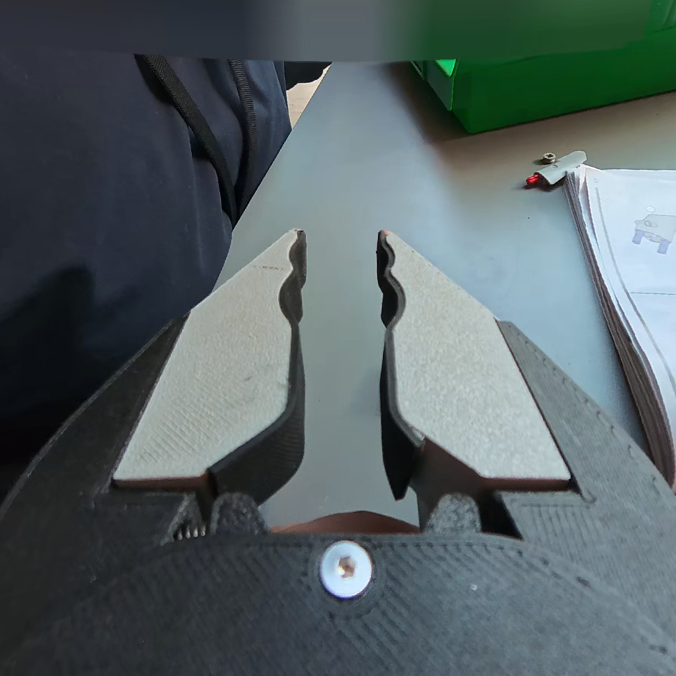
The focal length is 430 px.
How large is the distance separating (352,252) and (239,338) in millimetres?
176

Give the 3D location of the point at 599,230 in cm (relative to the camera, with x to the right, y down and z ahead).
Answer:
(14.2, -6.0, 22.3)

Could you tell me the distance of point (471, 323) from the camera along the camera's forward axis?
94 millimetres

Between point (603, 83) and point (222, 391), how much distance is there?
358mm

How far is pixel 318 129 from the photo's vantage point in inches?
13.90

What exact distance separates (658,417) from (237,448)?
6.21 inches

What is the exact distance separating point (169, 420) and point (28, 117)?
0.165 metres

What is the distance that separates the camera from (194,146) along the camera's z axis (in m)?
0.245

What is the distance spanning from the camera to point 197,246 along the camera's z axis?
0.246 m

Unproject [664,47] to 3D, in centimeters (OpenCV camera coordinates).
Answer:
(23.0, -20.5, 26.8)

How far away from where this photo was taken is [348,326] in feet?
0.735

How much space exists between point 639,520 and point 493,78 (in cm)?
29.9

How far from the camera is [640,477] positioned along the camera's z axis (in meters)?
0.067

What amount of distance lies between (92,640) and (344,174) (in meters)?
0.301

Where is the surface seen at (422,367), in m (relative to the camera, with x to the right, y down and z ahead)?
(0.017, 0.005, 0.084)

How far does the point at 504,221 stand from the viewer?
0.249 m

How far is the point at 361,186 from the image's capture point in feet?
0.965

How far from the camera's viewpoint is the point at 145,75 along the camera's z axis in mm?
207
